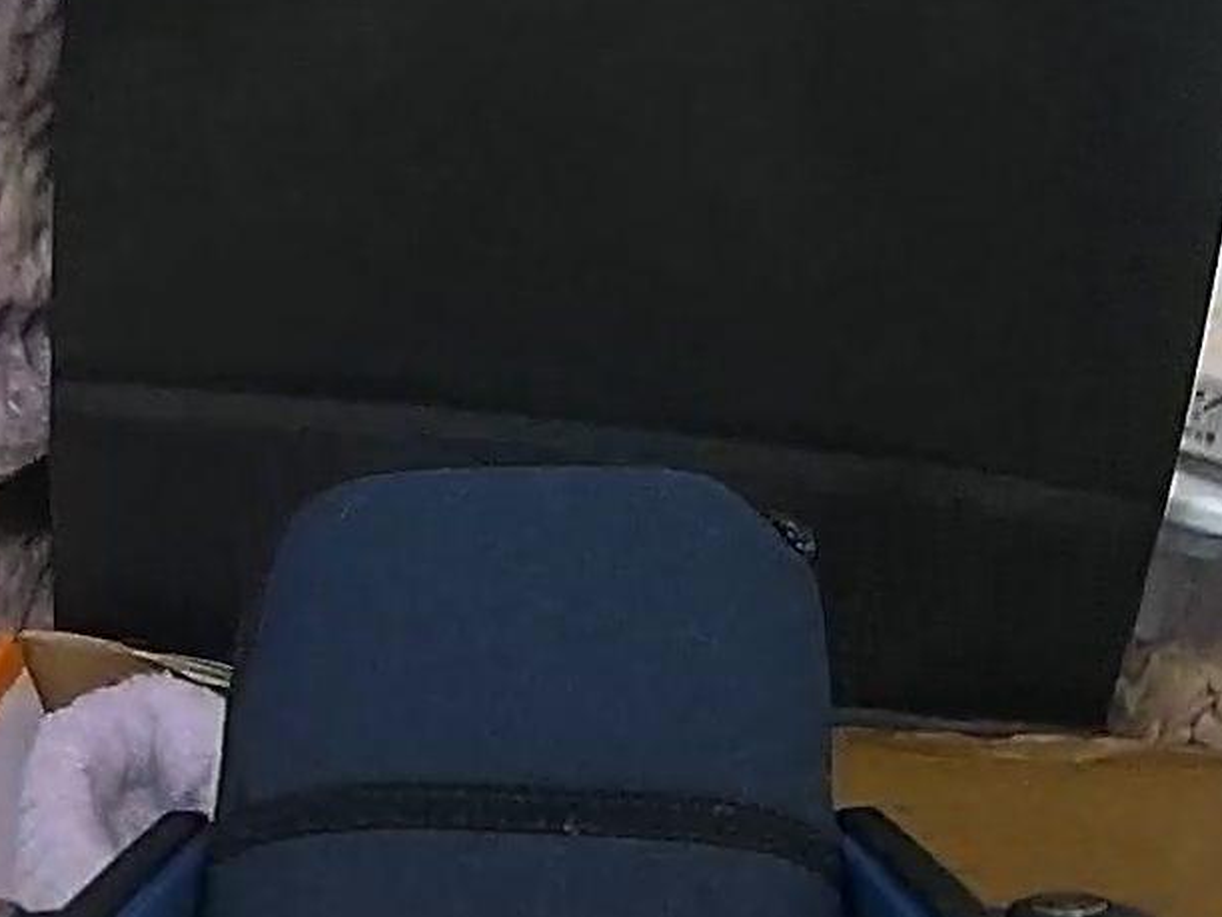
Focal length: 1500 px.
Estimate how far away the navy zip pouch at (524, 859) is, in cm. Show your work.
Physical size ≈ 5.9 cm
Opposite edges: (209, 866), (837, 854)
Apparent size = √((837 − 209)² + (866 − 854)²) = 628 px
Distance from the camera = focal length × physical size / apparent size = 1500 × 5.9 / 628 = 14.1 cm
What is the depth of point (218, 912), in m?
0.132
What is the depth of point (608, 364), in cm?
32.1
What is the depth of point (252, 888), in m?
0.132
